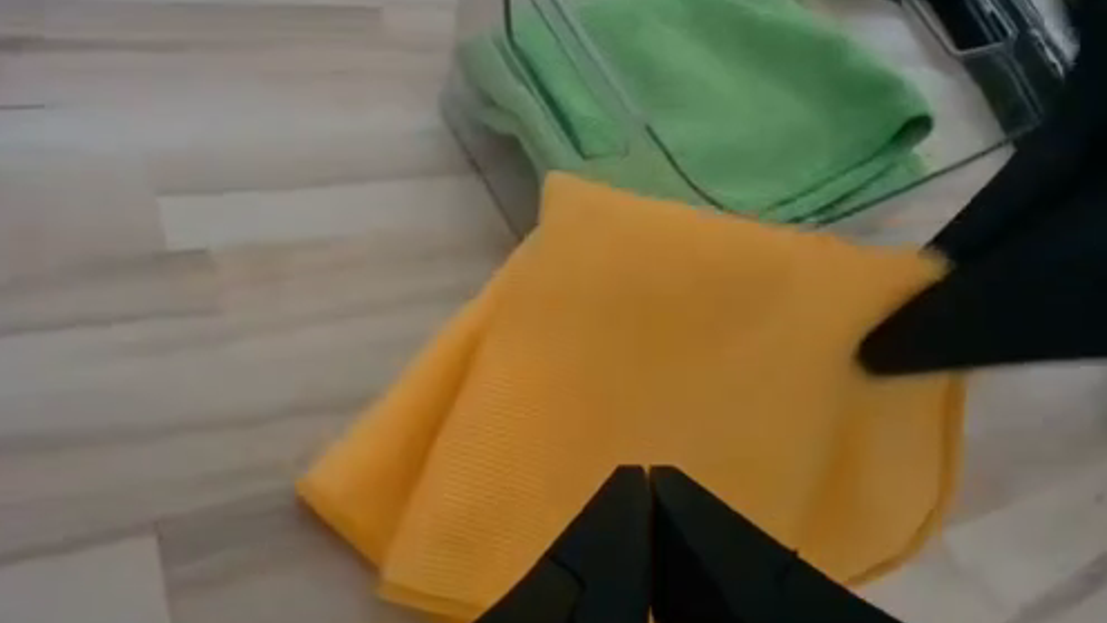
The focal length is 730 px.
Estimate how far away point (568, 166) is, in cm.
28.9
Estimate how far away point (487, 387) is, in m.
0.218
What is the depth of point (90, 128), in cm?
25.6
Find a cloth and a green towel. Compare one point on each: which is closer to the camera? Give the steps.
Cloth: pixel (652, 342), depth ~ 19.2 cm
Green towel: pixel (786, 119), depth ~ 34.5 cm
Comparison: 19.2 < 34.5
Answer: cloth
